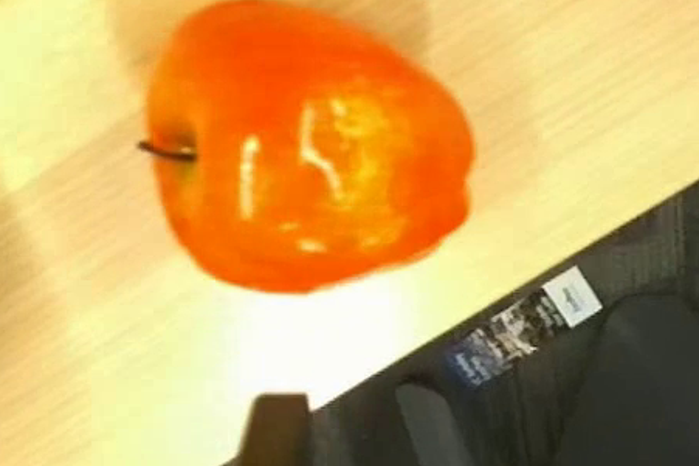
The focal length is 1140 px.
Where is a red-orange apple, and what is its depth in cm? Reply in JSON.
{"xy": [309, 143], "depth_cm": 26.5}
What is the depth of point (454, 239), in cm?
37.9
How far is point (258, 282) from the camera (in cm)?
28.2
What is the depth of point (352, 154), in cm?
27.0
